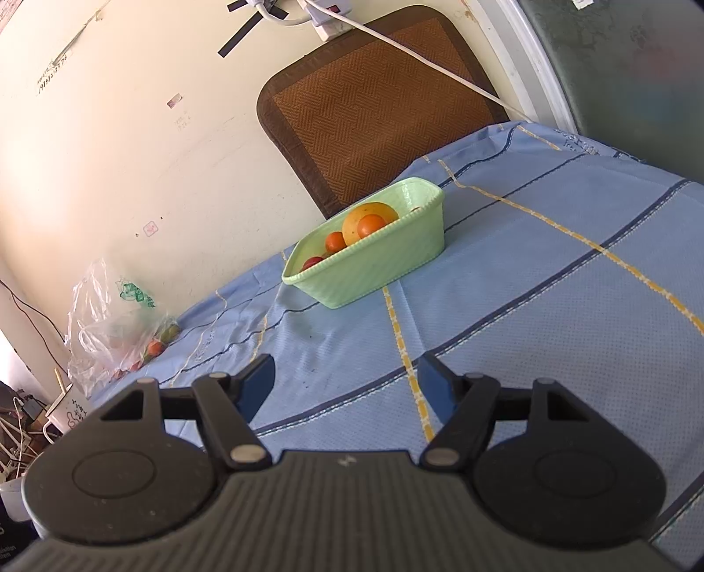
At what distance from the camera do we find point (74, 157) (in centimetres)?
50.0

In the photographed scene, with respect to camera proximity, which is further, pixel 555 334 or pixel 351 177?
pixel 351 177

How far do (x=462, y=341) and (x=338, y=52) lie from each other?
479mm

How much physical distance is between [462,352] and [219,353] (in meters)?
0.309

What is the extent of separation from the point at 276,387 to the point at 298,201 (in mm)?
388

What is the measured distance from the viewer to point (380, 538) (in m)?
0.033

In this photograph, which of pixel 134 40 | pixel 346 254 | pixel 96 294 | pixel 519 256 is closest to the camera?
pixel 519 256

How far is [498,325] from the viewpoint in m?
0.183

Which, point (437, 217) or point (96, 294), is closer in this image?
point (437, 217)

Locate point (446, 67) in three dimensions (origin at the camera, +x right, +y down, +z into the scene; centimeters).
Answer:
(17.4, -36.4, 45.2)

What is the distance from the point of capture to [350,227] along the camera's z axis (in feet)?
1.097

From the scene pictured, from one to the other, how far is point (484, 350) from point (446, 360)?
0.95 inches

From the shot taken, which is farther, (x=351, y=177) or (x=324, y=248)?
(x=351, y=177)

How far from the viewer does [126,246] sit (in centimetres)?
59.4

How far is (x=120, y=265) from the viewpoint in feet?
2.005

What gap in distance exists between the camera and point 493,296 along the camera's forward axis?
0.681 ft

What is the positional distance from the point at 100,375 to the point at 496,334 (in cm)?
80.3

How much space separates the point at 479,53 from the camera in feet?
1.475

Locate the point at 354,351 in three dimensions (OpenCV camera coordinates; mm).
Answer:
(8, 53, 244)

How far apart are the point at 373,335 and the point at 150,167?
553 millimetres

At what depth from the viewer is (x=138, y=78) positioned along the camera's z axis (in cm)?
45.0

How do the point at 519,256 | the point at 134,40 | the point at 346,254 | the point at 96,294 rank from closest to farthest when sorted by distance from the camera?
1. the point at 519,256
2. the point at 346,254
3. the point at 134,40
4. the point at 96,294

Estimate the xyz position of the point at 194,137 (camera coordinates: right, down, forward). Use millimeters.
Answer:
(-272, -261, 513)
